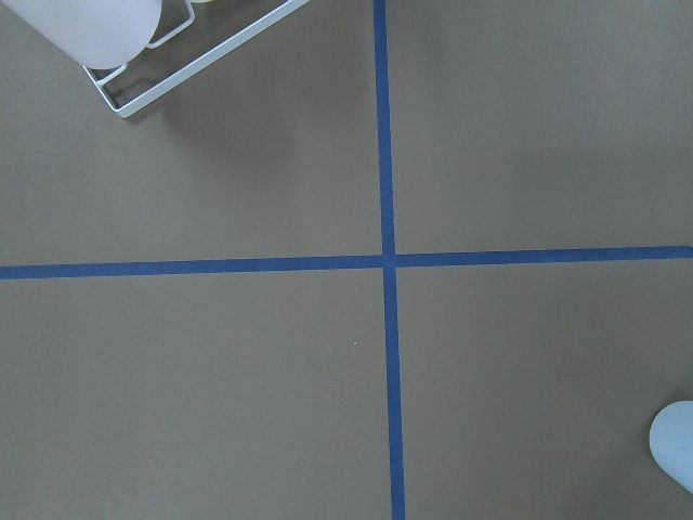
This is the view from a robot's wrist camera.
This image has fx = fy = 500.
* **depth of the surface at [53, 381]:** 0.387 meters
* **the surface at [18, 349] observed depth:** 0.389 meters
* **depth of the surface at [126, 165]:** 0.398 meters
